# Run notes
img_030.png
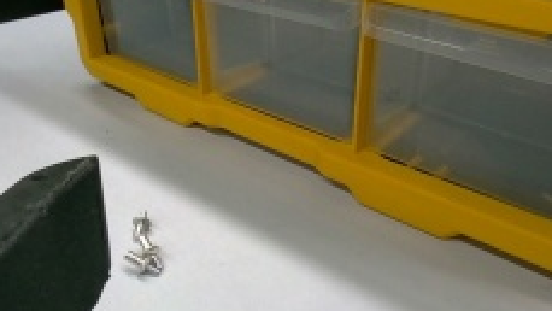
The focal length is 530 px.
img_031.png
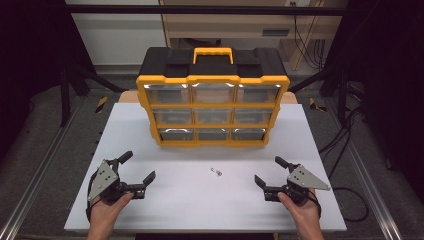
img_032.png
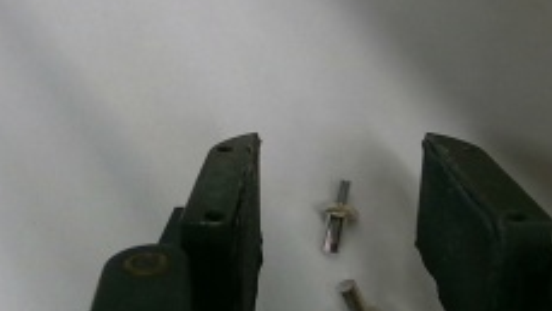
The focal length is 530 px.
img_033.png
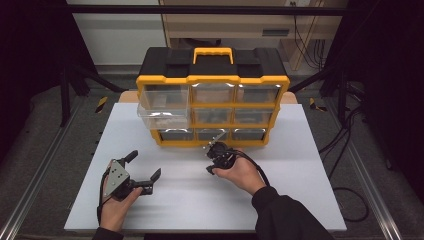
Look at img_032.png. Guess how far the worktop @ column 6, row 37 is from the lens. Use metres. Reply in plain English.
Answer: 0.140 m or so.
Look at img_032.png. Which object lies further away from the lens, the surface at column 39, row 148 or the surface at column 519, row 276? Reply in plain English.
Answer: The surface at column 39, row 148 is deeper.
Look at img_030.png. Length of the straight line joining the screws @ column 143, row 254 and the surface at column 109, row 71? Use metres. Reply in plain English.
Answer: ~0.199 m
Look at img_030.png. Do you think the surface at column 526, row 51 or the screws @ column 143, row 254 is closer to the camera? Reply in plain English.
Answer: Pretty sure it's the surface at column 526, row 51.
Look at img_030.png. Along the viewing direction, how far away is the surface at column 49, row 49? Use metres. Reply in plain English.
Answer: I'd estimate 0.503 m.
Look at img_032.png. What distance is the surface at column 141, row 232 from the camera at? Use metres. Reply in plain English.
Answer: That's 0.129 m.
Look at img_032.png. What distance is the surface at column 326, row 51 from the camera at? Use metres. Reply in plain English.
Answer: 0.130 m or so.
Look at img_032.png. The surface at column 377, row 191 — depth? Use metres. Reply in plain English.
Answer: Roughly 0.124 m from the viewpoint.
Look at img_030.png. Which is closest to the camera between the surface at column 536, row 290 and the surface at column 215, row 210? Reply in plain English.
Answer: The surface at column 536, row 290 is nearer.
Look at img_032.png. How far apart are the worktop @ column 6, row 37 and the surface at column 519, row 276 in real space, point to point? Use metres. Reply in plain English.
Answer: Close to 0.134 m.
